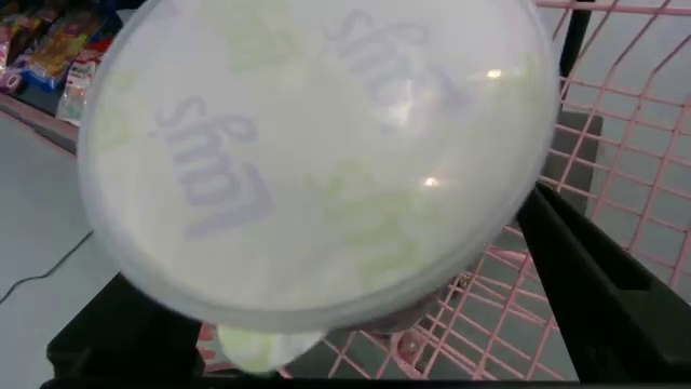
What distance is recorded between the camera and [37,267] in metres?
1.26

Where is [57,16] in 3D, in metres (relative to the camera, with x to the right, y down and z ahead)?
(-0.673, -0.429, 0.843)

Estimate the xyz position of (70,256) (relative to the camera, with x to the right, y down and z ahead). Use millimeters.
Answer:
(-936, 209, 1228)

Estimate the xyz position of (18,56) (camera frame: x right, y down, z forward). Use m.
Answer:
(-0.739, -0.322, 0.816)

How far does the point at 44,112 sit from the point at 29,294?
877mm

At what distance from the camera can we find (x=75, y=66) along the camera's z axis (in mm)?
655

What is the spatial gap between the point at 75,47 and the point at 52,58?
53 millimetres

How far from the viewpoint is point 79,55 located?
2.201 feet

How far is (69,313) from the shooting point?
1.14m

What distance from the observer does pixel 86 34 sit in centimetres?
70.6

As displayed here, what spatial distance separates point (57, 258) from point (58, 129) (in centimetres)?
78.9

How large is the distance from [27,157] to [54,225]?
1.478ft

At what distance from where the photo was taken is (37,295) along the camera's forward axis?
120.8cm

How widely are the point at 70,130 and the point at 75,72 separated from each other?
0.343 ft

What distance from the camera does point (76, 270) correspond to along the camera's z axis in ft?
3.93

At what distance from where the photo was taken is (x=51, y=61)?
70.2cm

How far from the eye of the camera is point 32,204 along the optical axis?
1394 mm
